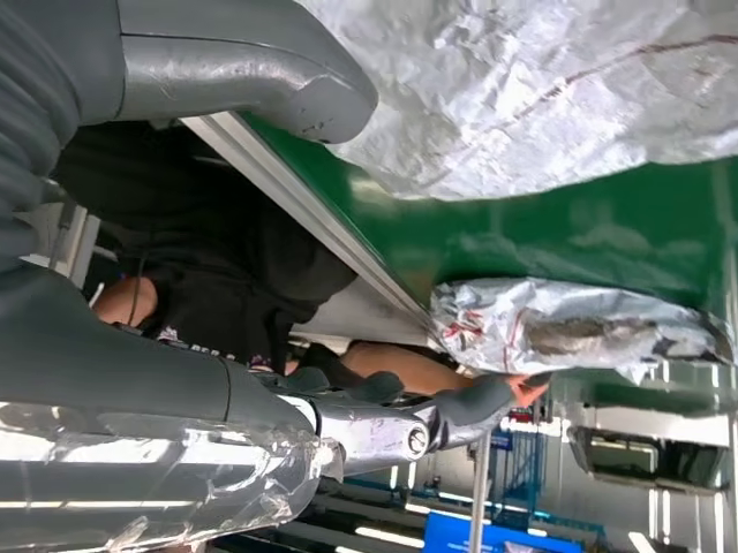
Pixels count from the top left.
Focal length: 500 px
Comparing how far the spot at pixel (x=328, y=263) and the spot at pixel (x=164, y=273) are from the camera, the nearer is the spot at pixel (x=328, y=263).
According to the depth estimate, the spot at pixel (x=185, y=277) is 942 millimeters from the camera.
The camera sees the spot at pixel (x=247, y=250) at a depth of 930 millimeters.
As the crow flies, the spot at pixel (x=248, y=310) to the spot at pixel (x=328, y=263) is 429 millimeters.
